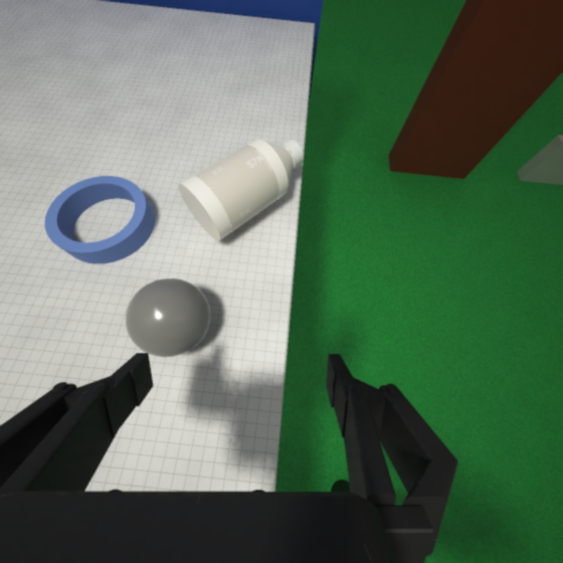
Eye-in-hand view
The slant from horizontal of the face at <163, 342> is 53 deg.
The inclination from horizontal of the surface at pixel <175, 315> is 30 deg.
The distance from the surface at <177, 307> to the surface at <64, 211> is 0.197 m.
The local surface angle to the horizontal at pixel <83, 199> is 90 deg.
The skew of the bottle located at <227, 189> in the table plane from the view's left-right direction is 43 deg.
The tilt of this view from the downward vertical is 23 deg.
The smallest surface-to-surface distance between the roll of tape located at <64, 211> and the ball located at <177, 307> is 0.069 m.
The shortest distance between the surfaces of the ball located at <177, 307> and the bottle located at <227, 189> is 0.058 m.
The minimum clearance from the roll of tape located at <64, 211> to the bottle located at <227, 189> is 0.040 m.
